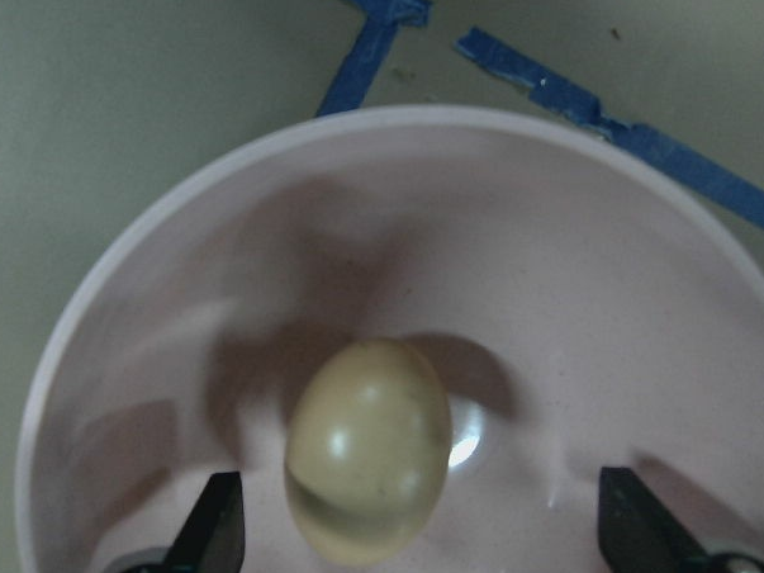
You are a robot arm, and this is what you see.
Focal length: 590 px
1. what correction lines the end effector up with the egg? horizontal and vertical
Left by 1.3 centimeters / up by 2.0 centimeters
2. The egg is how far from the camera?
13.9 centimeters
